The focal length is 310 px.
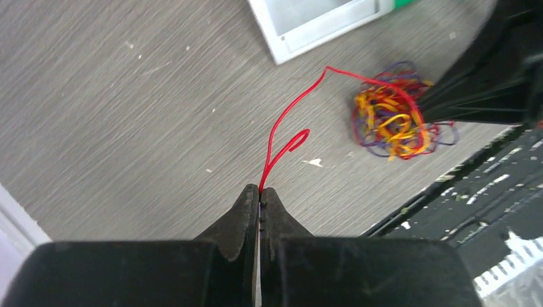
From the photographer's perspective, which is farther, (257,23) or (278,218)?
(257,23)

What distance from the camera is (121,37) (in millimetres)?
334

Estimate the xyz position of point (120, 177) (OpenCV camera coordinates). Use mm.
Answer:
(-181, 28, 359)

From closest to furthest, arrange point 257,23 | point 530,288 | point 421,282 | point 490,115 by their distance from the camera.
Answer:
point 421,282, point 490,115, point 257,23, point 530,288

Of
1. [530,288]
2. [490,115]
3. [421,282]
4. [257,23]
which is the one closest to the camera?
[421,282]

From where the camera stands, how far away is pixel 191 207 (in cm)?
36.0

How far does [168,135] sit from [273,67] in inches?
5.57

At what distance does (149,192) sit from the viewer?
1.180 feet

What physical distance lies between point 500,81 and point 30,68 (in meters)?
0.453

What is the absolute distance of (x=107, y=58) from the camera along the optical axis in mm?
338

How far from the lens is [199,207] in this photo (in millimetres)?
359

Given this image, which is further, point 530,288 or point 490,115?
point 530,288

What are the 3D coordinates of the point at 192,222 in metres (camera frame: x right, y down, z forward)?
(-0.095, 0.083, 0.362)

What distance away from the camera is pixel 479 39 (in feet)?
0.670

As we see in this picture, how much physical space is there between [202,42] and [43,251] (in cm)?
32.9

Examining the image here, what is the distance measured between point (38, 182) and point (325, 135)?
0.354 meters

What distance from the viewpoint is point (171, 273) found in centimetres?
3.2

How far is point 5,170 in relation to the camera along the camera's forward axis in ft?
1.201

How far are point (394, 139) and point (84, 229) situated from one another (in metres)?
0.376

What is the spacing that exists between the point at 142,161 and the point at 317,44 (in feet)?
0.773

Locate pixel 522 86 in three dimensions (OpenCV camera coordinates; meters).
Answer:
(0.161, -0.043, 0.198)

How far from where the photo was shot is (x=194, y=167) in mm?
352

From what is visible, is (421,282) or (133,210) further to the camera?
(133,210)
